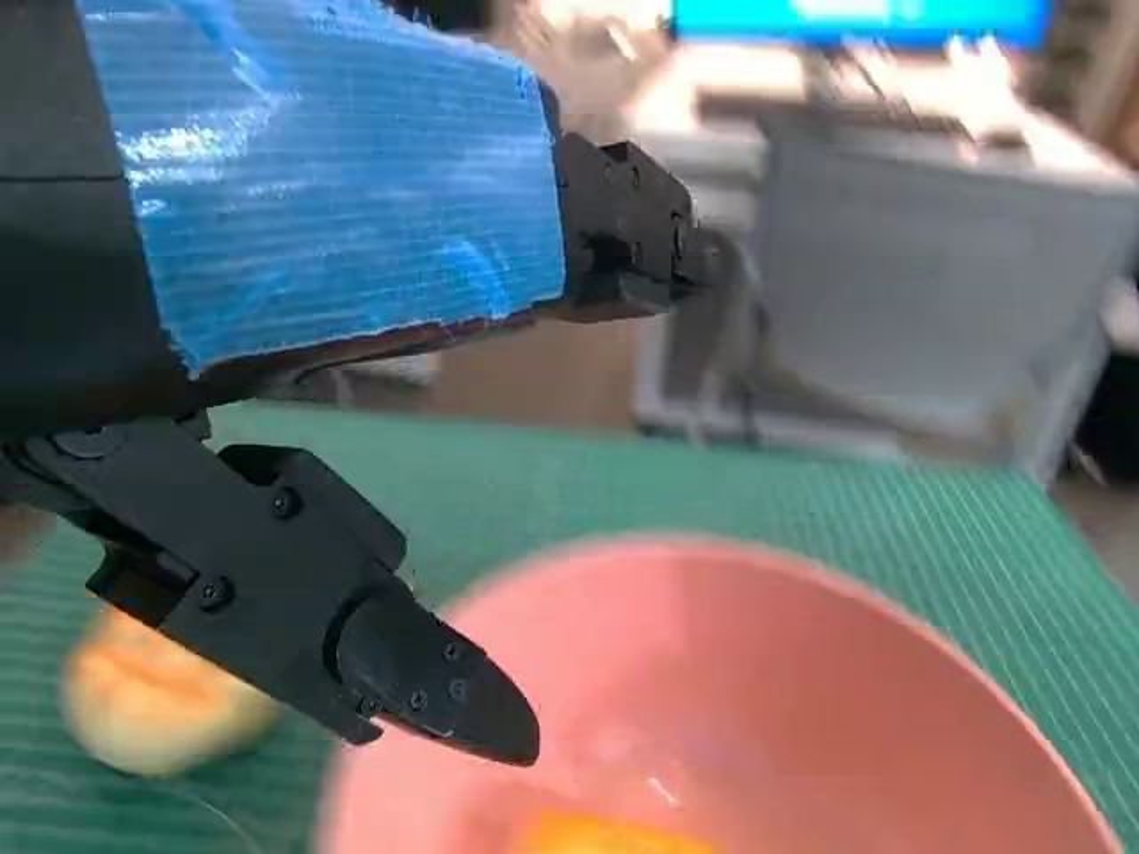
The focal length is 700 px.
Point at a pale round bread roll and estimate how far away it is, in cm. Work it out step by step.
Position in the image: (152, 710)
Edge pixels: (68, 662), (226, 752)
Size in the image = √((226 − 68)² + (752 − 662)²) = 182 px
Real size ≈ 6.9 cm
Distance = focal length × real size ÷ size in the image = 700 × 6.9 ÷ 182 = 26.5 cm
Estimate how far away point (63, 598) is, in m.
0.333
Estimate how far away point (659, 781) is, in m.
0.265
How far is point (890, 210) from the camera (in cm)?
92.5
